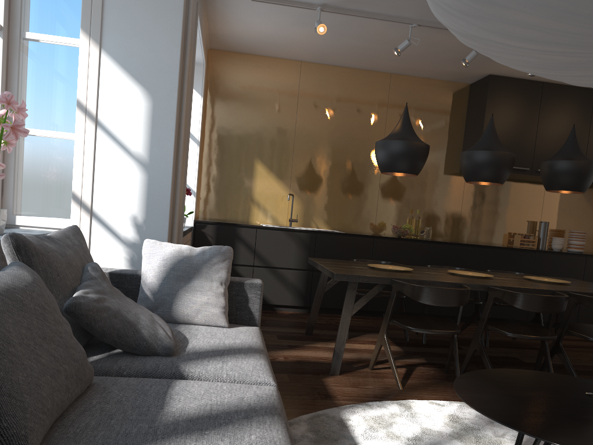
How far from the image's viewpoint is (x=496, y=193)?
6.43 metres

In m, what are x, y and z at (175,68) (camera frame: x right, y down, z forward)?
(-0.71, -0.90, 3.10)

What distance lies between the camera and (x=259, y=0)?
14.3ft

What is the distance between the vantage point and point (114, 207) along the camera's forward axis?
10.1ft

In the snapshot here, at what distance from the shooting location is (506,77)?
19.3 ft

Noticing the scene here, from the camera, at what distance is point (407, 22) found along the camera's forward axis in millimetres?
4546

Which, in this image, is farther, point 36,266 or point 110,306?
point 110,306

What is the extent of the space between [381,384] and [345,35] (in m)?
3.38

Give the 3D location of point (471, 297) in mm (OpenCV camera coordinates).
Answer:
(1945, 835, 5677)

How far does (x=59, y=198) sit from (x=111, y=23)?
18.8 meters

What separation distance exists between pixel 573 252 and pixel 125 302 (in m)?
5.48

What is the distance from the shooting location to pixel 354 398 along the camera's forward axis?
2.93m

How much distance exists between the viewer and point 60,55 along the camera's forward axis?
19.9 meters

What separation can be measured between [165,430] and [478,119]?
5.58 meters

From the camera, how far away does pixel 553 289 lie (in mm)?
3563

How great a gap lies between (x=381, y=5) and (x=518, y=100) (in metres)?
2.45

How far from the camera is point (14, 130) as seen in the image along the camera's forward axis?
2.51 m

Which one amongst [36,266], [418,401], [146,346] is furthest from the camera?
[418,401]

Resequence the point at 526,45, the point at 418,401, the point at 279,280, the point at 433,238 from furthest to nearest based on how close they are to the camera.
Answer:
the point at 433,238
the point at 279,280
the point at 418,401
the point at 526,45

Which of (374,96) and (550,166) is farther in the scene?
(374,96)

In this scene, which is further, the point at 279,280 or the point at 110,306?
the point at 279,280

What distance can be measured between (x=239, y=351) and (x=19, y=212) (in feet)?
92.0

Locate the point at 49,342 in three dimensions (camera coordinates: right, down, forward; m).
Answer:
(-0.65, 0.32, 1.34)
